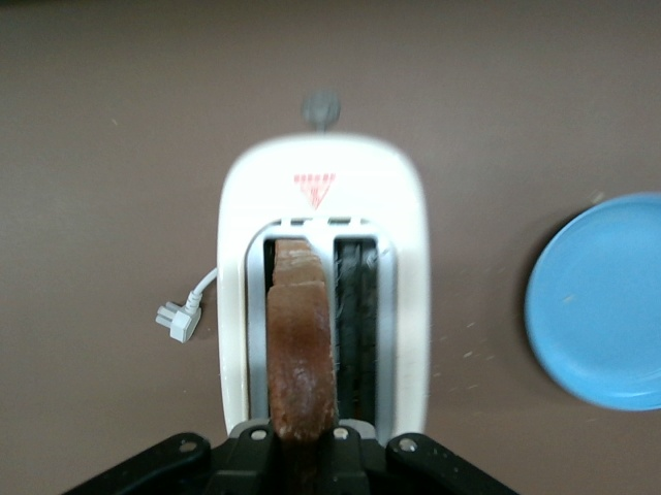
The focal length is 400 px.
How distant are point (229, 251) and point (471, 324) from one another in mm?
263

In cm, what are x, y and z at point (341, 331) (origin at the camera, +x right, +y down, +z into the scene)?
(0.4, 4.8, 24.4)

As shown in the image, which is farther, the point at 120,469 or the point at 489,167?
the point at 489,167

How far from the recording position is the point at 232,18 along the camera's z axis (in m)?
0.380

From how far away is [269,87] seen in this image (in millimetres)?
383

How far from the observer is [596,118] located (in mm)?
372

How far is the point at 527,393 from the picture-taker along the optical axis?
0.396 m

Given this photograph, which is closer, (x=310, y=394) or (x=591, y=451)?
(x=310, y=394)

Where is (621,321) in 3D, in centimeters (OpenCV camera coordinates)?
(27.5, 6.6, 38.0)

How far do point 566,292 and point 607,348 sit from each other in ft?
0.225

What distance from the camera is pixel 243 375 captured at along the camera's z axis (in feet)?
0.777

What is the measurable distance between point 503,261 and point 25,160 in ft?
1.593

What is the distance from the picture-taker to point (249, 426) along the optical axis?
4.80 inches

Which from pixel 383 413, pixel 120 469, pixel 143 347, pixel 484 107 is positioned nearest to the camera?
pixel 120 469

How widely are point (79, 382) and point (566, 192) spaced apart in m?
0.526

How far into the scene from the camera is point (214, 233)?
395mm

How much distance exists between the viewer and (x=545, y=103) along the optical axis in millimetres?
373
